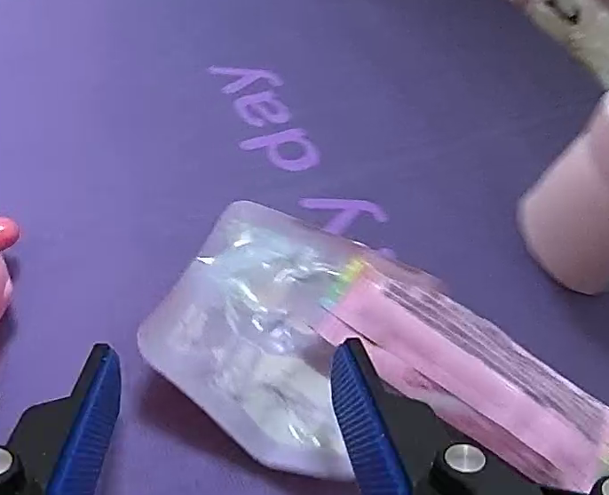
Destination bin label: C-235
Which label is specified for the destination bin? C-235
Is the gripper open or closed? It is open.
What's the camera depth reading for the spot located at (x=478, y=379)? Approximately 14.1 centimetres.
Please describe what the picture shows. An open gripper with blue pads is positioned over a purple surface bearing lighter purple lettering, on which lie a shiny, translucent pouch and a pink packet, with a pale pink object at the right.
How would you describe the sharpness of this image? The image is somewhat soft, with slight blur on several of the objects.
